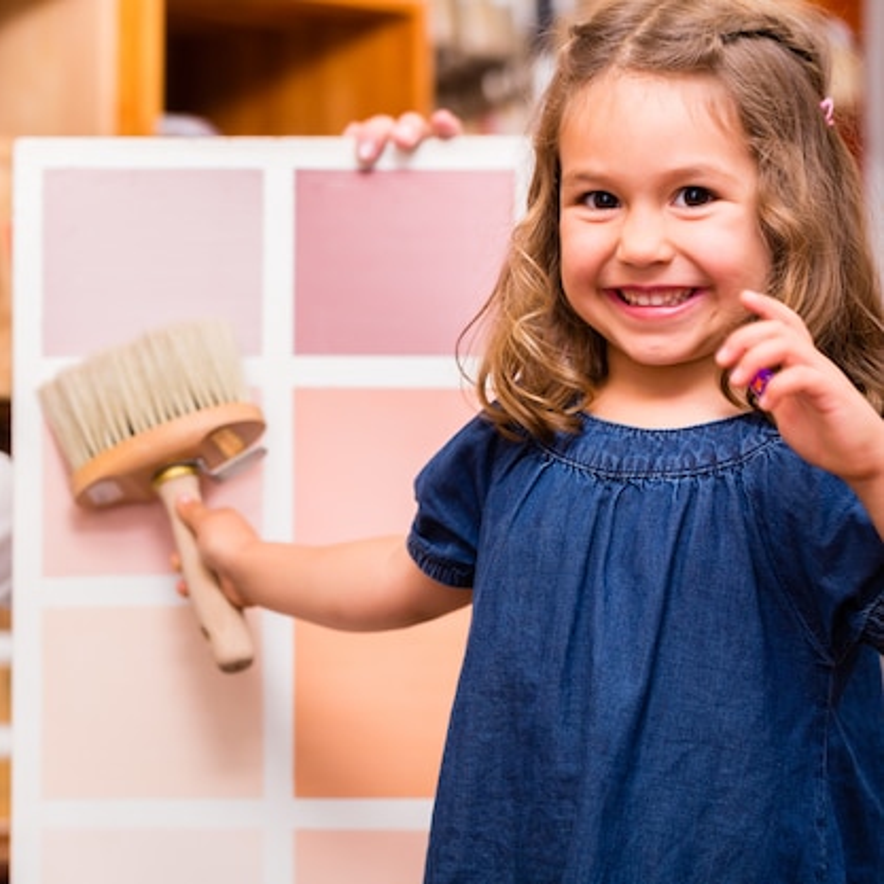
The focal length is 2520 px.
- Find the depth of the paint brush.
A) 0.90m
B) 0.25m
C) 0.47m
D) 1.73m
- D
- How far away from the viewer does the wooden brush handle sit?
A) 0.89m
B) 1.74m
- B
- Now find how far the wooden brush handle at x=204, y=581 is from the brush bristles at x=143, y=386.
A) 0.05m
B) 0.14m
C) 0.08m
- B
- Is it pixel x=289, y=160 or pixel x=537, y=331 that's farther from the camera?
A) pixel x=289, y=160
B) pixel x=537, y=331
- A
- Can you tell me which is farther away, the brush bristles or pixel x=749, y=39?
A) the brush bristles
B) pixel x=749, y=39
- A
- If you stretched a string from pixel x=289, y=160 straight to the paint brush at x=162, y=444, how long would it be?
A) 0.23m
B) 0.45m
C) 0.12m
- A
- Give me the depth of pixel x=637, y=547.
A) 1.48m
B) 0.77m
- A
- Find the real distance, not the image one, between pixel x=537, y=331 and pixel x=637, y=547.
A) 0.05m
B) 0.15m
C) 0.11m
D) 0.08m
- B
